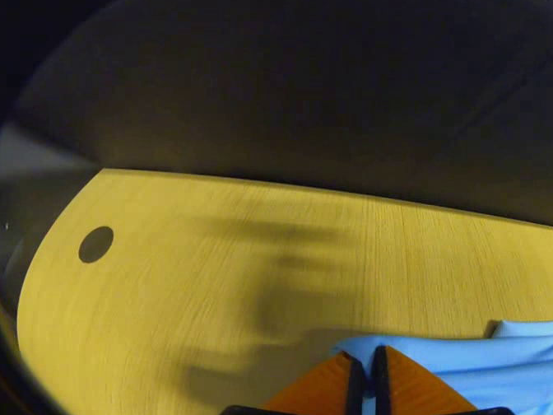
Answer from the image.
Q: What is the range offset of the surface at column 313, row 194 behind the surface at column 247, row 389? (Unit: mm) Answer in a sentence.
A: Depth-wise, the surface at column 313, row 194 exceeds the surface at column 247, row 389 by 137 mm.
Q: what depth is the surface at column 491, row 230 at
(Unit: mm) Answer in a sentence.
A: Looking through the camera, the surface at column 491, row 230 is about 221 mm away.
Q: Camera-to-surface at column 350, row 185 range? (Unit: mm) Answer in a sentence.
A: The z-distance from the camera to the surface at column 350, row 185 is 258 mm.
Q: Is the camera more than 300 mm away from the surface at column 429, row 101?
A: No.
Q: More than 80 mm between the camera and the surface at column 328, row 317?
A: Yes.
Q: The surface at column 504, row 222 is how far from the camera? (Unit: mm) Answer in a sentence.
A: In this image, the depth of the surface at column 504, row 222 is roughly 225 mm.
